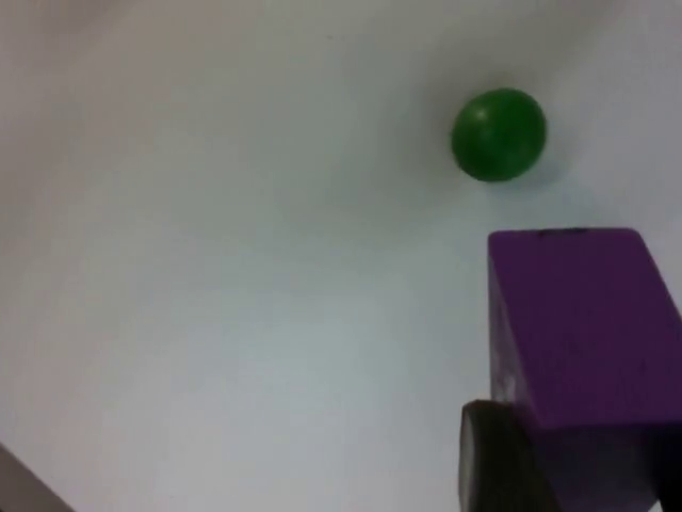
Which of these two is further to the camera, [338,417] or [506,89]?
[338,417]

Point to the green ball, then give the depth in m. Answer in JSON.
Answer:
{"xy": [500, 132], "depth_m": 0.298}

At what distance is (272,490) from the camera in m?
0.349

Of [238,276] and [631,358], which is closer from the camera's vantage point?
[631,358]

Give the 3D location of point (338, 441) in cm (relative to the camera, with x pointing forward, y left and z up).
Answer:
(34.7, 0.1, -8.9)

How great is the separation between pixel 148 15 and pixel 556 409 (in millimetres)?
312

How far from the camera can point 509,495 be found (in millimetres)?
84

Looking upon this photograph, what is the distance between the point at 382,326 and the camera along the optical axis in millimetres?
343

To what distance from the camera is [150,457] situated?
348mm

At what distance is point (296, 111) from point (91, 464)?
0.216 meters

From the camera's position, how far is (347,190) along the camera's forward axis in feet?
1.112

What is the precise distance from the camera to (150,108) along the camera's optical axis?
1.106 ft

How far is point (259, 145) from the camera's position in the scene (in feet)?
1.108

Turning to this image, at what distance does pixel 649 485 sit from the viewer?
0.367 ft

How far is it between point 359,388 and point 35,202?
195 millimetres

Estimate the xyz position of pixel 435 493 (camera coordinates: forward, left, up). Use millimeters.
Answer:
(349, -51, -117)

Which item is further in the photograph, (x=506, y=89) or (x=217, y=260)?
(x=217, y=260)

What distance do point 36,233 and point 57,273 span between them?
0.077 ft
